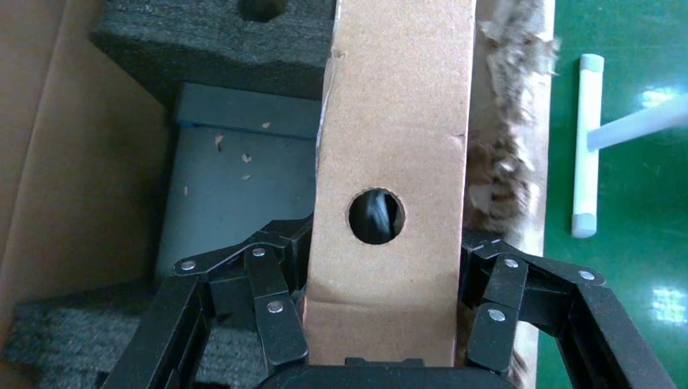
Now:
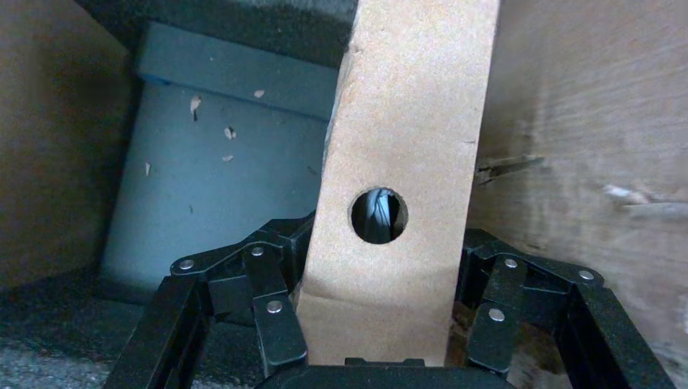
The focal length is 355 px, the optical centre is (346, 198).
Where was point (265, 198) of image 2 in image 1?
[277, 205]
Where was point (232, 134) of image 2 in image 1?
[248, 159]
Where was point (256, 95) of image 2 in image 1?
[264, 126]
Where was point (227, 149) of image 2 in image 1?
[245, 170]
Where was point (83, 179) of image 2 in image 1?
[138, 204]
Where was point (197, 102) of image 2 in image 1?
[220, 137]
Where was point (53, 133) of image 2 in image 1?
[117, 169]
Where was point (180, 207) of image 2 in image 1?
[212, 218]
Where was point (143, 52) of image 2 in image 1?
[178, 104]
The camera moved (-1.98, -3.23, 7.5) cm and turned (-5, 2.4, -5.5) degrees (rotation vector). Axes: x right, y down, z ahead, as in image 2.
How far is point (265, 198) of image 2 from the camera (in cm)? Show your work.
Match in image 1: (277, 205)
Lens distortion: small
Corrected for the turn = (277, 205) rotated by (5, -2.4, 5.5) degrees = (262, 166)
Shift in y = 166 − 198 = -32 px
Pixels from centre = 166 − 198 = -32 px
Depth = (focal length × move down − pixels from centre × move ahead) ÷ shift = (355 × (-3.23) − (-32) × 7.5) ÷ (-32) = (-1146.65 − (-240)) ÷ (-32) = -906.65 ÷ (-32) = 28.3 cm
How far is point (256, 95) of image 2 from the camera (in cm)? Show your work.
Match in image 1: (264, 126)
Lens distortion: small
Corrected for the turn = (264, 126) rotated by (5, -2.4, 5.5) degrees = (255, 84)
Shift in y = 84 − 95 = -11 px
Pixels from centre = 84 − 198 = -114 px
Depth = (focal length × move down − pixels from centre × move ahead) ÷ shift = (355 × (-3.23) − (-114) × 7.5) ÷ (-11) = (-1146.65 − (-855)) ÷ (-11) = -291.65 ÷ (-11) = 26.5 cm
